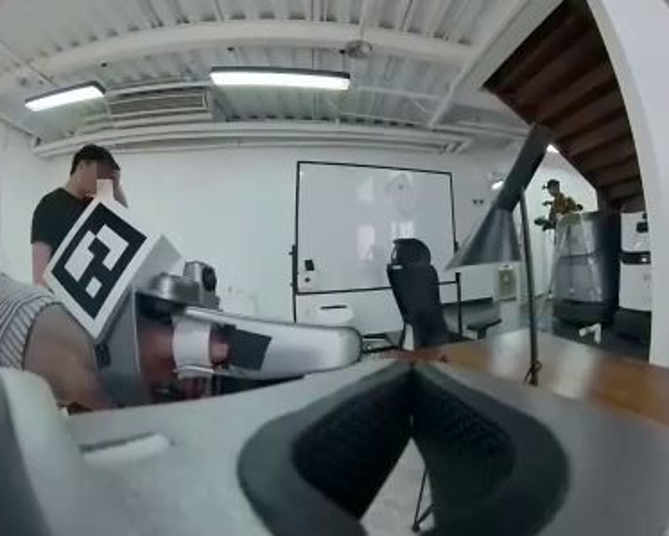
Q: At what distance from the camera does point (431, 244) appear?
[A] 1.96 m
[B] 3.09 m
A: A
Q: What's the depth of point (309, 56) in this frame?
[A] 2.16 m
[B] 1.45 m
[C] 4.75 m
[D] 3.20 m
A: A
Q: If you stretched a string from the lamp at pixel (499, 241) straight to point (307, 167), how long would it be?
[A] 1.63 m
[B] 0.43 m
[C] 0.83 m
[D] 0.22 m
A: A
Q: Estimate the camera's range to point (653, 203).
[A] 0.33 m
[B] 0.63 m
A: B
Q: So how far away from us is the lamp at pixel (499, 241) in this picture?
[A] 0.39 m
[B] 0.82 m
A: A
Q: Which is nearer in depth, point (569, 6) or point (596, 124)?
[A] point (569, 6)
[B] point (596, 124)
A: A
